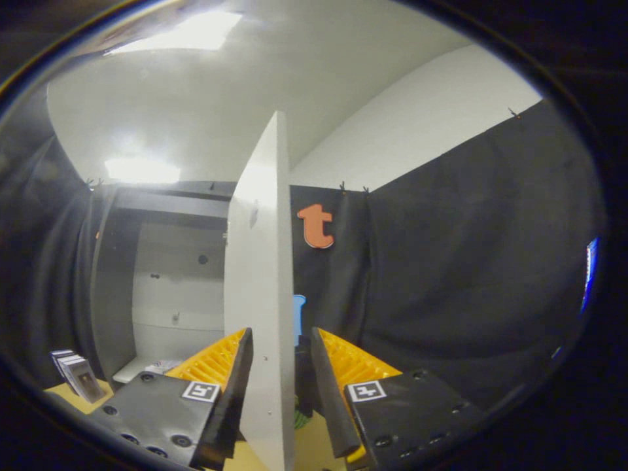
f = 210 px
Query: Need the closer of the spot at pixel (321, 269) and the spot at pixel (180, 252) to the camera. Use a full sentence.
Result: The spot at pixel (321, 269) and the spot at pixel (180, 252) differ in depth, and the closer of them is the spot at pixel (180, 252).
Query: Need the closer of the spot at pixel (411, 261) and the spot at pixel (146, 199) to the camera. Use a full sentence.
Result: The spot at pixel (411, 261) and the spot at pixel (146, 199) differ in depth, and the closer of them is the spot at pixel (146, 199).
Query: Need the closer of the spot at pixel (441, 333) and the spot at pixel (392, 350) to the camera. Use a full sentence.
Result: The spot at pixel (441, 333) and the spot at pixel (392, 350) differ in depth, and the closer of them is the spot at pixel (441, 333).
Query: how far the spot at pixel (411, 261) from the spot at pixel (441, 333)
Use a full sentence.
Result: A straight line from the spot at pixel (411, 261) to the spot at pixel (441, 333) would be 17.4 in long.
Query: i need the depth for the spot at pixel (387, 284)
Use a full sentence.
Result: From the viewpoint of this photo, the spot at pixel (387, 284) is 42.6 in away.
